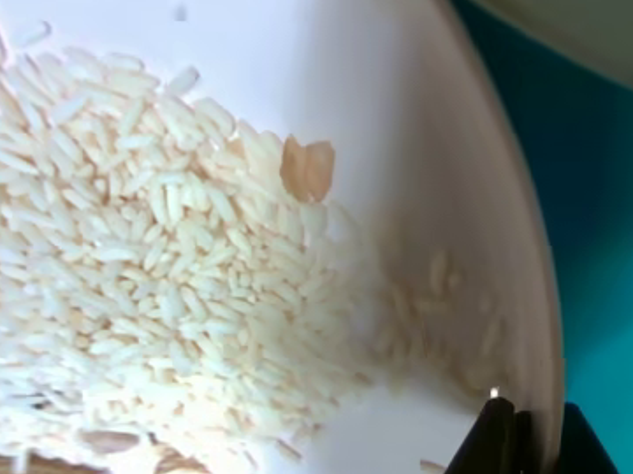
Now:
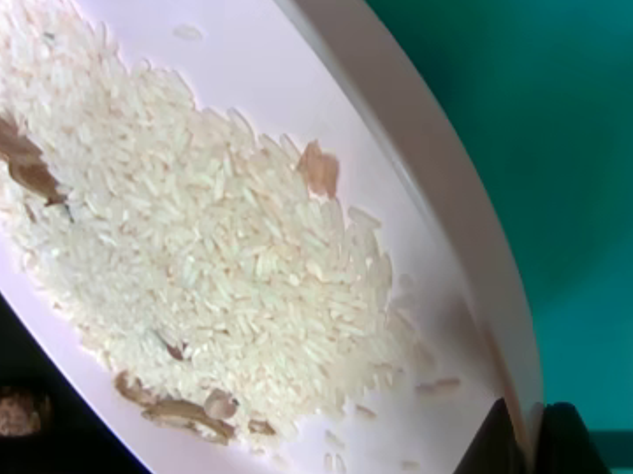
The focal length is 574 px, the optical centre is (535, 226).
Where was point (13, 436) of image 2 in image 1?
out of view
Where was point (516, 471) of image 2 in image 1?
on the gripper
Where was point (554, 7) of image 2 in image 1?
out of view
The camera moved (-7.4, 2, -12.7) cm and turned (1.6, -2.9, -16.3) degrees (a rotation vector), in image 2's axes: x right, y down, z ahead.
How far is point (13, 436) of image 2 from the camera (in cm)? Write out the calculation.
Match in image 1: out of view, so can't triangulate
Depth: about 37.6 cm
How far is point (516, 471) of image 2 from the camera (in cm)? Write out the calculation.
Match in image 1: it moves with the camera, so can't triangulate
Depth: about 7.2 cm
